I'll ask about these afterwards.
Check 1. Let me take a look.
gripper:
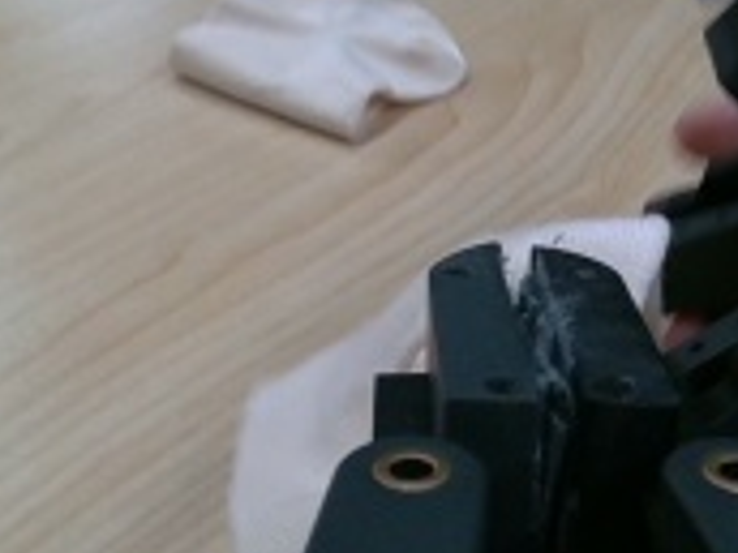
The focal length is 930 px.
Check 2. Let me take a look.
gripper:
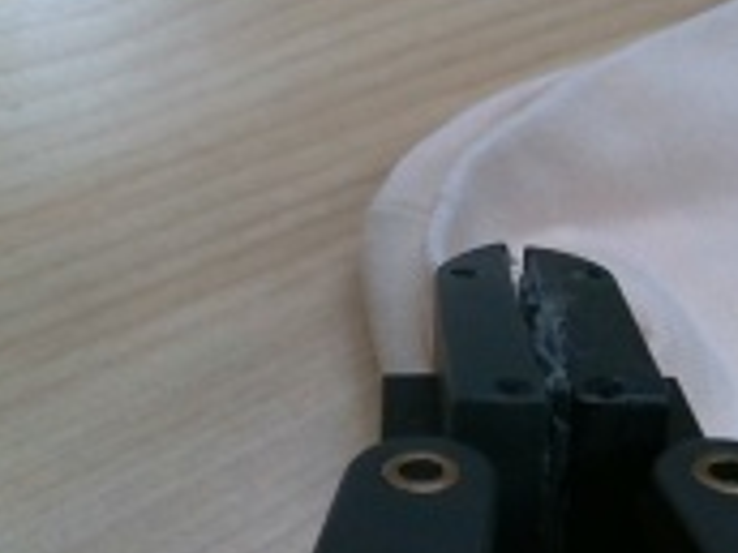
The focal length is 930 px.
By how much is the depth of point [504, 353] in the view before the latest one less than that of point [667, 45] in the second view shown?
0.072 m
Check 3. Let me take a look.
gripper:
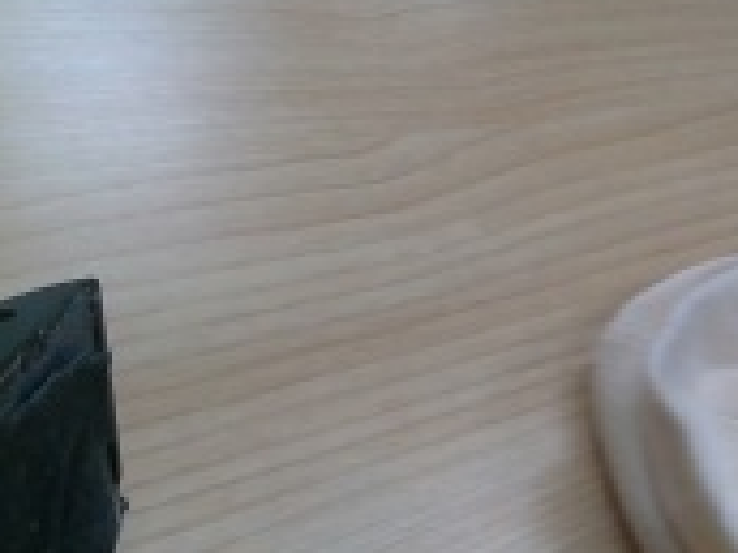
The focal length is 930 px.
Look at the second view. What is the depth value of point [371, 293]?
approx. 0.131 m
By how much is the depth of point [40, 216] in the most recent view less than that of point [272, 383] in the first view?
0.057 m
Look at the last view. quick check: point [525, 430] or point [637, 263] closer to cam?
point [525, 430]
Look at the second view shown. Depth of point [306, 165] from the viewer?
approx. 0.153 m
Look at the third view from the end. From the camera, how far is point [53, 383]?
approx. 0.242 m
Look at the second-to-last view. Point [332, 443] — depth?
approx. 0.124 m
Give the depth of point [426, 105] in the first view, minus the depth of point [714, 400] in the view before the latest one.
0.238 m
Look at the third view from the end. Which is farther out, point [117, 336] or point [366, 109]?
point [366, 109]
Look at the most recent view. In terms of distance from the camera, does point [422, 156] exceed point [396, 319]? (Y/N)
Y
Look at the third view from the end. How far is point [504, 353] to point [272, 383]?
approx. 0.146 m
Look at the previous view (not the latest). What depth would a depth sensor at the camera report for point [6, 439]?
approx. 0.119 m
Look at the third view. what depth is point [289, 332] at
approx. 0.166 m
